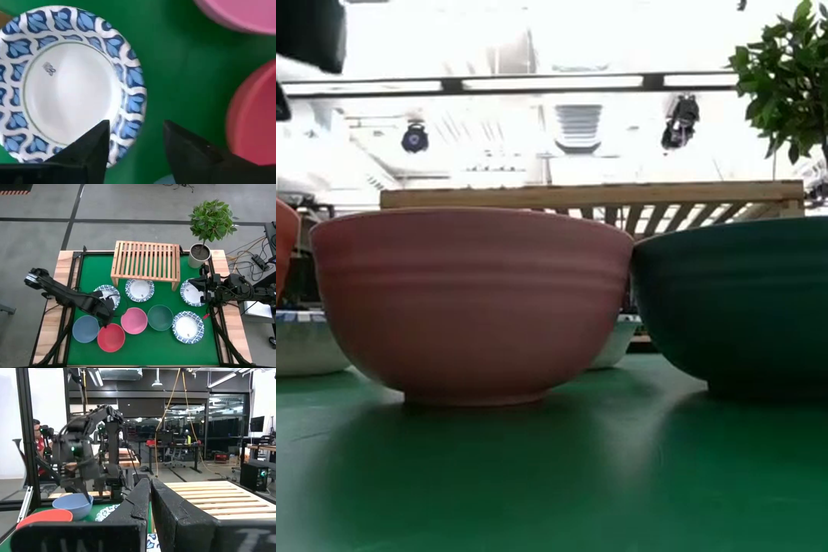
From the fingertips, how far forward (along the gripper axis) is the red bowl at (x=265, y=117)?
1: 7.0 centimeters
2: 3.4 centimeters
1: 7.0 centimeters
Should the TCP slide left or right to align with the red bowl at (x=265, y=117)?
1: left
2: right
2: right
